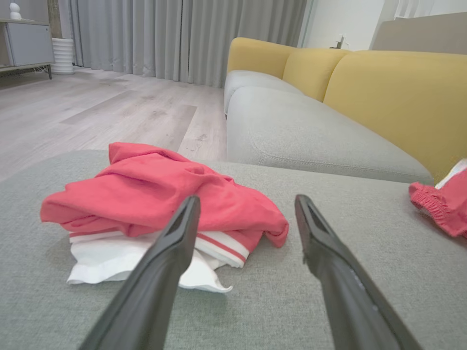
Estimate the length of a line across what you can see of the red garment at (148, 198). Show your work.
True size ~ 19.1 cm
Endpoints: (66, 186), (286, 220)
Size in the image = sqrt((286 - 66)**2 + (220 - 186)**2) = 223 px
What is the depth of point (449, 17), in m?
1.058
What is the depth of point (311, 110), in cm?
102.2
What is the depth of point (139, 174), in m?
0.195
